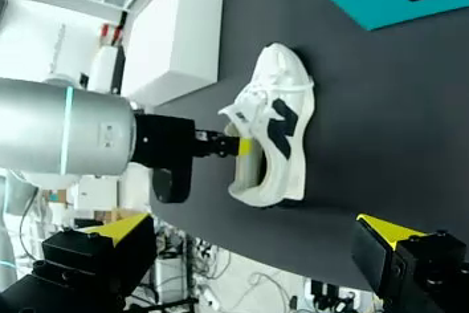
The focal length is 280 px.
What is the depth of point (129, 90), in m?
0.825
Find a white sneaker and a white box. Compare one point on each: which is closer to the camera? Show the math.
White sneaker: at (270, 113), depth ≈ 45.1 cm
White box: at (172, 47), depth ≈ 62.0 cm
Comparison: 45.1 < 62.0
Closer to the camera: white sneaker
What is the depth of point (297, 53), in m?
0.523
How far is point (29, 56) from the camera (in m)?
3.435
